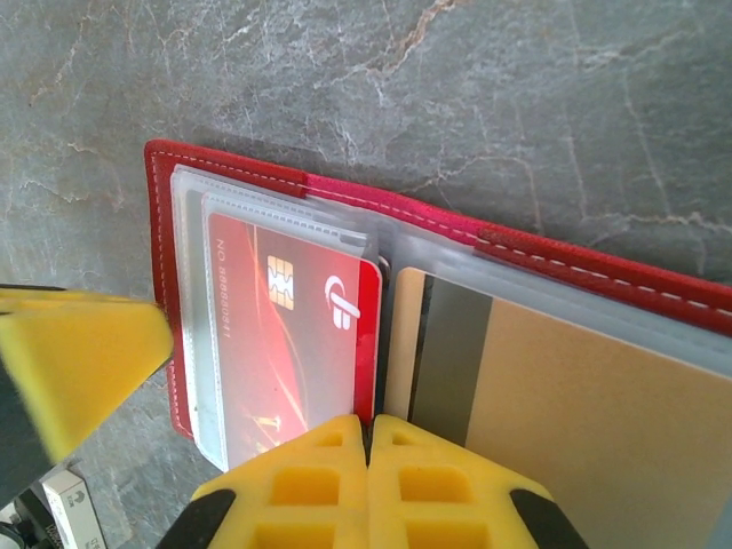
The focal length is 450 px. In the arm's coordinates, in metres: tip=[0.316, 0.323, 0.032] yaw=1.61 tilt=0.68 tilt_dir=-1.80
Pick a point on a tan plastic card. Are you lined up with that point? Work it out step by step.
Tan plastic card: pixel (572, 413)
Where the gripper would land if lowered vertically: (408, 409)
Offset right in the picture ≈ 0.036 m
Offset up in the picture ≈ 0.020 m
Picture right, in the arm's axes = (cos(yaw), sin(yaw)) = (cos(1.61), sin(1.61)) = (-0.039, 0.999)
Picture up, in the arm's axes = (-sin(yaw), cos(yaw)) = (-0.999, -0.039)
Move = offset right × picture right + offset up × picture up = 0.036 × (-0.039, 0.999) + 0.020 × (-0.999, -0.039) = (-0.021, 0.035) m
Goal = tip + move = (0.316, 0.323) + (-0.021, 0.035) = (0.295, 0.358) m
Distance to move = √((-0.021)² + 0.035²) = 0.041 m
Lined up (within 0.02 m)? 0.041 ≥ 0.02, so no
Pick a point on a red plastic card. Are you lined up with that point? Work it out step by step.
Red plastic card: pixel (292, 344)
Where the gripper would land if lowered vertically: (408, 409)
Offset right in the picture ≈ -0.023 m
Offset up in the picture ≈ 0.016 m
Picture right, in the arm's axes = (cos(yaw), sin(yaw)) = (cos(1.61), sin(1.61)) = (-0.039, 0.999)
Picture up, in the arm's axes = (-sin(yaw), cos(yaw)) = (-0.999, -0.039)
Move = offset right × picture right + offset up × picture up = -0.023 × (-0.039, 0.999) + 0.016 × (-0.999, -0.039) = (-0.015, -0.024) m
Goal = tip + move = (0.316, 0.323) + (-0.015, -0.024) = (0.301, 0.299) m
Distance to move = √((-0.015)² + (-0.024)²) = 0.028 m
Lined up (within 0.02 m)? 0.028 ≥ 0.02, so no
